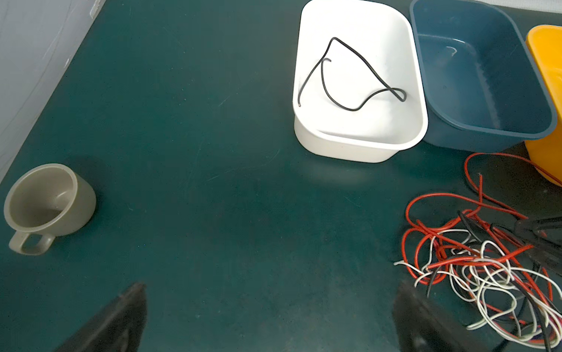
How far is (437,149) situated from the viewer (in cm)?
37.1

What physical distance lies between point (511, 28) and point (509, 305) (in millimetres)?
368

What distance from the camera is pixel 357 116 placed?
376 mm

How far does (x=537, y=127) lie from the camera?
0.335 m

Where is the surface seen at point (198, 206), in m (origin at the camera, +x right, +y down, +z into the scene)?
(-0.102, 0.034, 0.309)

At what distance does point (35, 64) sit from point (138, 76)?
14.8cm

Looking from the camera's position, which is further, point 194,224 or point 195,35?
point 195,35

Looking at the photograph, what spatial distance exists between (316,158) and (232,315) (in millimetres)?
202

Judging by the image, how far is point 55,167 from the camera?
25.1cm

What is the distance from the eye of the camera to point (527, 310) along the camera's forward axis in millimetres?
304

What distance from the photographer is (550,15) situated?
52.2cm

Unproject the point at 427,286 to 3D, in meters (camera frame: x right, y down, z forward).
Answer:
(0.161, 0.113, 0.297)

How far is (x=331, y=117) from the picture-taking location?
372mm

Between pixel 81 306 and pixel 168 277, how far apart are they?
0.087 m

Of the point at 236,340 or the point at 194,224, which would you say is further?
the point at 194,224

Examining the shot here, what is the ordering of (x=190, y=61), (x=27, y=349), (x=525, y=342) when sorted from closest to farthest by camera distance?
(x=27, y=349)
(x=525, y=342)
(x=190, y=61)

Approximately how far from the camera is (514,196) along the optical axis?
0.354 metres

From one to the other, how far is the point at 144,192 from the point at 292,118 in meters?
0.219

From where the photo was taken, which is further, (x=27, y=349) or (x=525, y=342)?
(x=525, y=342)

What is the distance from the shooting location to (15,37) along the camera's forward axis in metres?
0.312

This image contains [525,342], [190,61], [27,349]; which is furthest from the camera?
[190,61]

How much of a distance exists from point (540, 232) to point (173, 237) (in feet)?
1.177

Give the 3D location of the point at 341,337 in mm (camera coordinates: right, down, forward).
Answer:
(61, 154, 275)
